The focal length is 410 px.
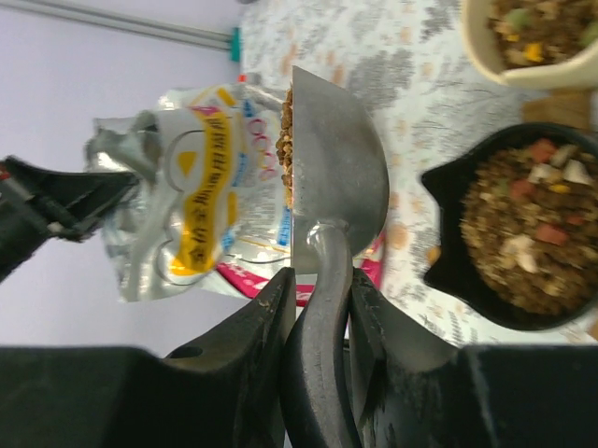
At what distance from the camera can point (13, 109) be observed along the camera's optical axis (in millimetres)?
833

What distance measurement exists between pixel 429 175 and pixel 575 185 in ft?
0.296

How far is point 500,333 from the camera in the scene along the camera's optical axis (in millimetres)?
308

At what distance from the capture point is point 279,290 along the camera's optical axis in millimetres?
117

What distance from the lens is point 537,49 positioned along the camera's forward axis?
0.227m

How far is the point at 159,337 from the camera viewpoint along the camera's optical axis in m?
0.870

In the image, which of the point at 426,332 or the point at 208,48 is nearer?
the point at 426,332

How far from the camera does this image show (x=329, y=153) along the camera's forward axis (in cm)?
15.1

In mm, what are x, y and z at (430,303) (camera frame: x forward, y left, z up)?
(381, -127, -77)

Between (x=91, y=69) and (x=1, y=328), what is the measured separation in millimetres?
554

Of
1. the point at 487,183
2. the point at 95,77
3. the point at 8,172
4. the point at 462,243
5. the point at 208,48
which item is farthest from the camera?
the point at 208,48

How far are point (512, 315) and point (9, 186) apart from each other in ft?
1.494

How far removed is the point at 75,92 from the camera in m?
0.886

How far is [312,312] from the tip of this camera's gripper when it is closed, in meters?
0.040

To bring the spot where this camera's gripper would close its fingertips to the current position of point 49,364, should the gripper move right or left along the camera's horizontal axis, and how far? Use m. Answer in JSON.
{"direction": "left", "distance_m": 0.029}

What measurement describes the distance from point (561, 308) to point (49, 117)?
95.5 cm

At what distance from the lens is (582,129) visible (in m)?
0.242

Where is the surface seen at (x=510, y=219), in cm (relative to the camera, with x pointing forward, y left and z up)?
(24.5, -13.3, 0.3)

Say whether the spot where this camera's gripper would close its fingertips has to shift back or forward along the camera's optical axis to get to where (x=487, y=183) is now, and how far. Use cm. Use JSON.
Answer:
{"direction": "forward", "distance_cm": 11.8}

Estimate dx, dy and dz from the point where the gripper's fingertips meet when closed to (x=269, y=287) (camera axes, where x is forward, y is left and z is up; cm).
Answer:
(-2.7, 1.7, 0.1)

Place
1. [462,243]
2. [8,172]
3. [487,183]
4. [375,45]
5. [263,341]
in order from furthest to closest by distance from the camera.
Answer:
[375,45] → [8,172] → [462,243] → [487,183] → [263,341]

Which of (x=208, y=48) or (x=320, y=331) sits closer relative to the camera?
(x=320, y=331)

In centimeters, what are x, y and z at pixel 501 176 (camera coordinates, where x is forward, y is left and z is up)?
(25.7, -13.3, 3.1)

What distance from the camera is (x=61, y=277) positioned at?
815mm

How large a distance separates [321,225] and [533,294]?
0.556 feet

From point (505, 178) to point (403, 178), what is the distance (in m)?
0.169
